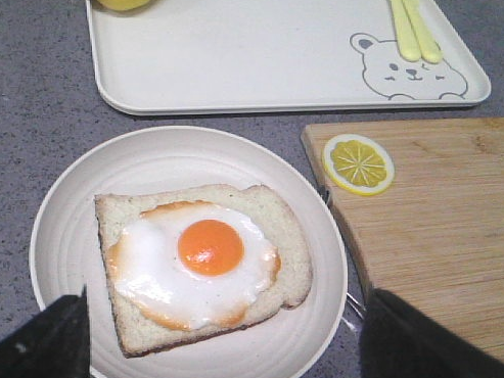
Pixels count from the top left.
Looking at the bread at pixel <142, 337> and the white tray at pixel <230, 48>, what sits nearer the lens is the bread.
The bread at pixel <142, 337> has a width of 13.2 cm.
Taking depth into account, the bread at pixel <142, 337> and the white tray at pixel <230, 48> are 29.2 cm apart.
